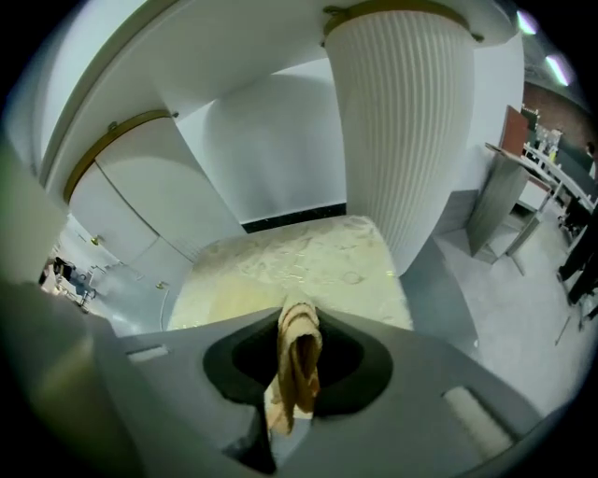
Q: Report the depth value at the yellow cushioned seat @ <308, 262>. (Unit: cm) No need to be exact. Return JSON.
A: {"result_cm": 17}
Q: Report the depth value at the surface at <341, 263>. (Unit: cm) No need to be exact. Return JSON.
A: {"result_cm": 16}
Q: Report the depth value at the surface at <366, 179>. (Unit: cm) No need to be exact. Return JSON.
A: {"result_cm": 26}
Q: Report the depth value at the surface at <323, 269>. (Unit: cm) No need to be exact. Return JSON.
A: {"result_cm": 16}
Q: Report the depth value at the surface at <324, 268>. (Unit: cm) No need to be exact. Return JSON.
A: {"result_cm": 16}
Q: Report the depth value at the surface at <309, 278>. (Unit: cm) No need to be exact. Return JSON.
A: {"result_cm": 16}
